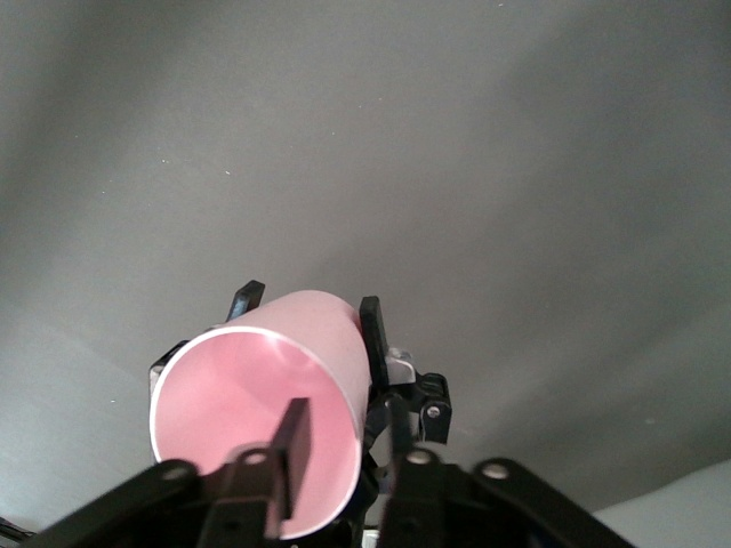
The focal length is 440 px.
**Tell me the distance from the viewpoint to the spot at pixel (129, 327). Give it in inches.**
26.7 inches

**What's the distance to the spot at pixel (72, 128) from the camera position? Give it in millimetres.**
513 millimetres

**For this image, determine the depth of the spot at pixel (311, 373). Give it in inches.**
8.5 inches

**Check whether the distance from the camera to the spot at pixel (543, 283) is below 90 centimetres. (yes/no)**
yes

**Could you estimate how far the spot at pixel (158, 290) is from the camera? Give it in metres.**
0.633 metres

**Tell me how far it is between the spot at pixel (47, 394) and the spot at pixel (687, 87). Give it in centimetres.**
104.1 centimetres

